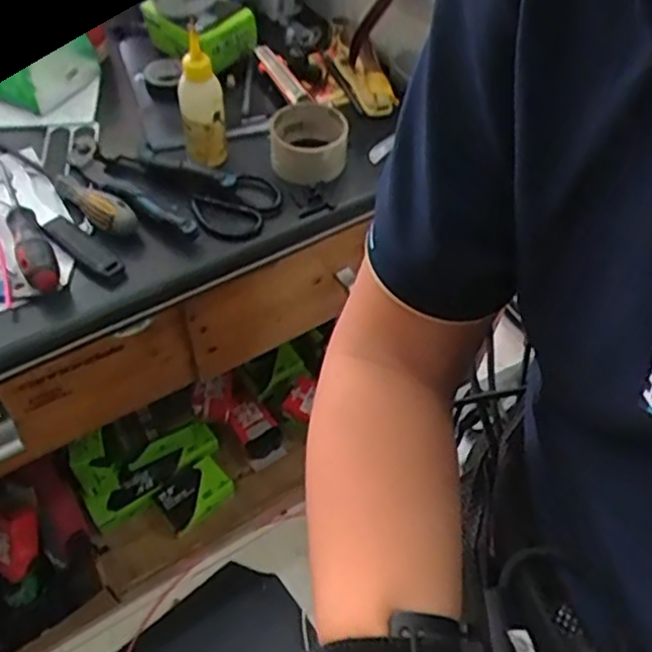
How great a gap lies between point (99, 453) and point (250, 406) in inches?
13.08

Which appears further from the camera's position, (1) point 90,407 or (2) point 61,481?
(2) point 61,481

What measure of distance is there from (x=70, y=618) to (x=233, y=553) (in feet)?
1.119

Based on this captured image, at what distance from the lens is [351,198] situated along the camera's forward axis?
72.7cm

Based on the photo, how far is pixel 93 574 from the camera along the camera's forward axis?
3.749ft

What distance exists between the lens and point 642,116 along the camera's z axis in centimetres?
22.5

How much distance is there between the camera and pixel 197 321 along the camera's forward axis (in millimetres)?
731

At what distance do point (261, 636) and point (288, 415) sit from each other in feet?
1.339

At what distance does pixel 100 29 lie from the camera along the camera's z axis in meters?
0.881

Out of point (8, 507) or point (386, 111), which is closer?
point (386, 111)

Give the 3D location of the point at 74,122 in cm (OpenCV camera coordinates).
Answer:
(-27.7, -22.4, 74.4)

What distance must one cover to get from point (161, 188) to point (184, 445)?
725 mm

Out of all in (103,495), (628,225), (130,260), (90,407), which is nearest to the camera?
(628,225)

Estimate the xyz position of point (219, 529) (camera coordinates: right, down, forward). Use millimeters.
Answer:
(-200, 382, 1272)

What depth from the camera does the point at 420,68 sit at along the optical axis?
0.319 m

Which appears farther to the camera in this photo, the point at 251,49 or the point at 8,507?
the point at 8,507

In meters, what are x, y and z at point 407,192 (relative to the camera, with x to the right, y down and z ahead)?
(0.038, -0.063, 0.319)

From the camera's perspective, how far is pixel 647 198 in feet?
0.751

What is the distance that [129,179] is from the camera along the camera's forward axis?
705 millimetres

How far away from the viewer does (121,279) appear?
2.079 ft

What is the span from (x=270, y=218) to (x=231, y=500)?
2.412 ft

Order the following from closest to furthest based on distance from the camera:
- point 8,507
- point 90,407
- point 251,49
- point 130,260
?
1. point 130,260
2. point 90,407
3. point 251,49
4. point 8,507

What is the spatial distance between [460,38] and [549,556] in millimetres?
260
